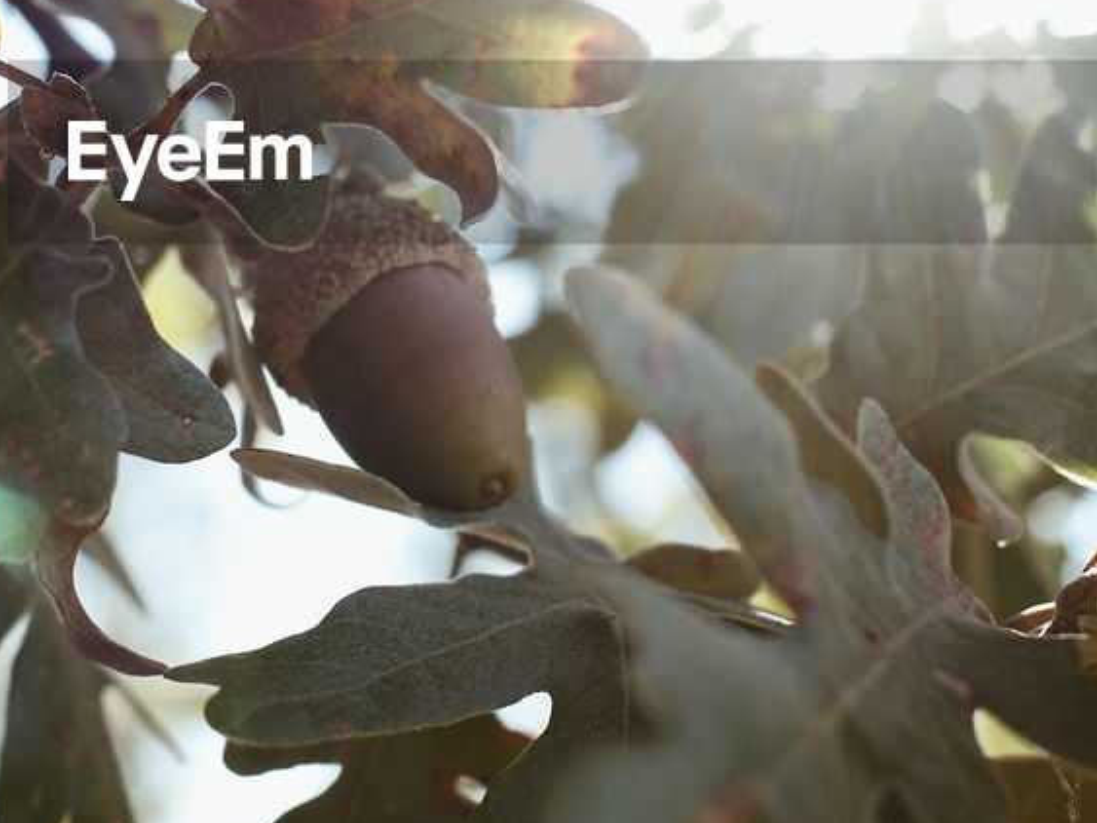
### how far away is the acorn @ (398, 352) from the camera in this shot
approximately 20.3 centimeters

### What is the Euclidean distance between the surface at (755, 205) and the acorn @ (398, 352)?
approximately 9.4 centimeters

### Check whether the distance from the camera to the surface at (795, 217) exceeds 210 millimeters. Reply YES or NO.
YES

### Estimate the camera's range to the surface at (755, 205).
approximately 28.8 centimeters

